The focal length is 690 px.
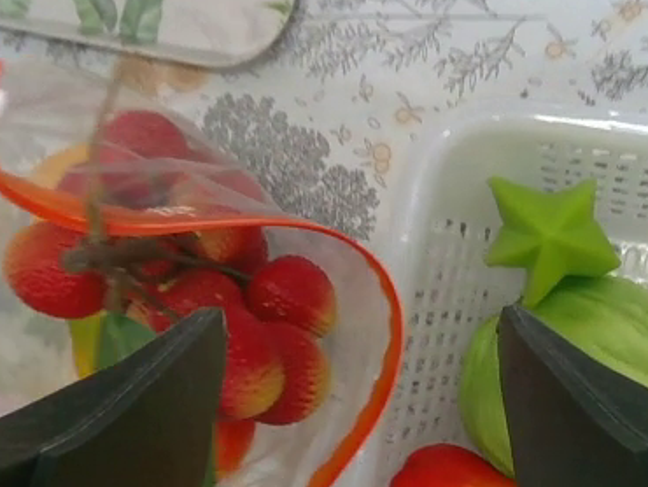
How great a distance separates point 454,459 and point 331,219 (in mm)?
163

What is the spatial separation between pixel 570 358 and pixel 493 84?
0.285 metres

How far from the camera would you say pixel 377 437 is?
286 millimetres

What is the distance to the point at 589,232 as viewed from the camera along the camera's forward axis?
0.245 m

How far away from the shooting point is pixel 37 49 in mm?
488

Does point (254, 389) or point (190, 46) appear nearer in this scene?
point (254, 389)

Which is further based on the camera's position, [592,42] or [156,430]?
[592,42]

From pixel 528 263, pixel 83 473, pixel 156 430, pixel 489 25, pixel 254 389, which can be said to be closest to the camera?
pixel 83 473

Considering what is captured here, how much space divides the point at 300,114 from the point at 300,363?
0.203 metres

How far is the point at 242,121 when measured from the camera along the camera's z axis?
0.425 metres

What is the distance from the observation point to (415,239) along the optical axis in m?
0.277

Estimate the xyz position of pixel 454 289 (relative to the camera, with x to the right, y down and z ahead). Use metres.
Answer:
(0.059, 0.021, 0.310)

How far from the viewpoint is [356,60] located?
0.398 metres

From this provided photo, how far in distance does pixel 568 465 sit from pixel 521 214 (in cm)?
16.5

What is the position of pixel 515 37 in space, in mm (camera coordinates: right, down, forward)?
(104, -111, 363)

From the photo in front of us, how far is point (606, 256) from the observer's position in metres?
0.251

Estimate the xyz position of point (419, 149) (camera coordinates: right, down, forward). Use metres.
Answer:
(0.039, -0.038, 0.275)

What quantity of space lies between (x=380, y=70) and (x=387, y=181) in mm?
64

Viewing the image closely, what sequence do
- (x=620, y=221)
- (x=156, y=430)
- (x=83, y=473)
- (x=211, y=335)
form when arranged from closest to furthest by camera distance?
(x=83, y=473) → (x=156, y=430) → (x=211, y=335) → (x=620, y=221)

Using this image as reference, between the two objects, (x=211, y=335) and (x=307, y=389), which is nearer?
(x=211, y=335)

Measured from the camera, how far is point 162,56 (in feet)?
1.420

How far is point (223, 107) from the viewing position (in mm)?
430

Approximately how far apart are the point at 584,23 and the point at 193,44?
23.3cm
